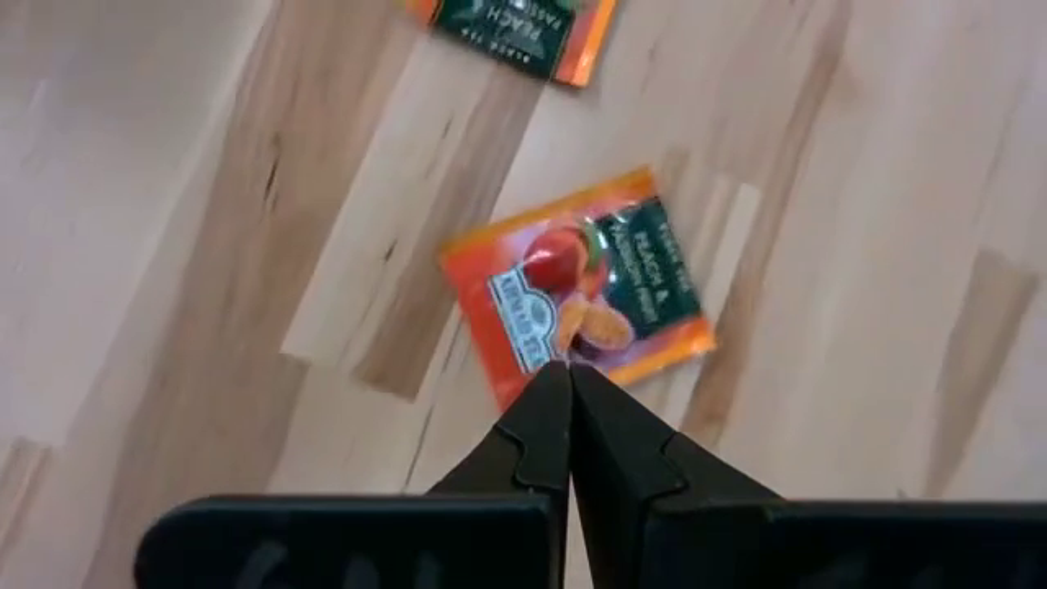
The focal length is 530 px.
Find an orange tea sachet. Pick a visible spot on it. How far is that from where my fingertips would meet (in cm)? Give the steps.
Where the fingertips would meet: pixel (576, 391), depth ≈ 11.0 cm
Orange tea sachet: pixel (568, 277), depth ≈ 17.4 cm
Ahead = object depth − fingertip depth = 17.4 − 11.0 = 6.4 cm
Right of the fingertips ≈ 0.3 cm
Down from the fingertips ≈ -2.6 cm
Total distance = √(ahead² + right² + down²) = √(6.4² + 0.3² + (-2.6)²) = 6.9 cm
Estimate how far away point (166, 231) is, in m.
0.156
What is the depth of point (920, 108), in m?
0.204
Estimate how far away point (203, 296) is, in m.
0.157
